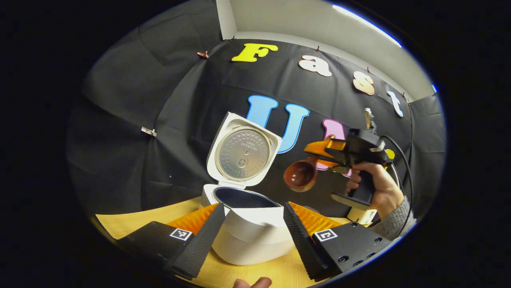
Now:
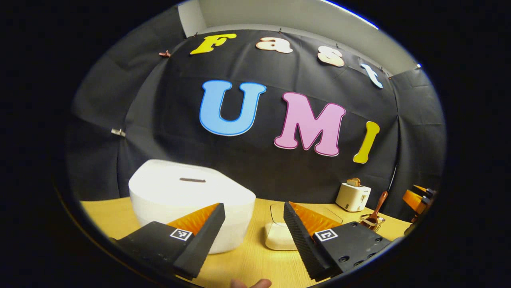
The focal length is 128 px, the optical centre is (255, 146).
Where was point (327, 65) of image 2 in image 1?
[361, 93]
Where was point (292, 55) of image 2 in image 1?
[331, 79]
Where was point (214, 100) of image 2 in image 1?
[260, 116]
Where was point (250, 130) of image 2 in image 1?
[292, 150]
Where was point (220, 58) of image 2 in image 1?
[265, 72]
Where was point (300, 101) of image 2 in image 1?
[337, 128]
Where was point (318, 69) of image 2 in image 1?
[352, 96]
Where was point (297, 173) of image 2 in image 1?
[323, 190]
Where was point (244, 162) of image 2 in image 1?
[280, 178]
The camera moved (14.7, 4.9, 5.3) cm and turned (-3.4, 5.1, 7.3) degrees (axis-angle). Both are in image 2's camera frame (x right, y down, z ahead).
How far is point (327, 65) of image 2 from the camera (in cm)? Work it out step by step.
Same point in image 1: (361, 93)
Lens distortion: too large to triangulate
Depth ≈ 53.4 cm
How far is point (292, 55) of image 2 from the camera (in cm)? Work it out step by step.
Same point in image 1: (331, 79)
Lens distortion: too large to triangulate
Depth ≈ 55.6 cm
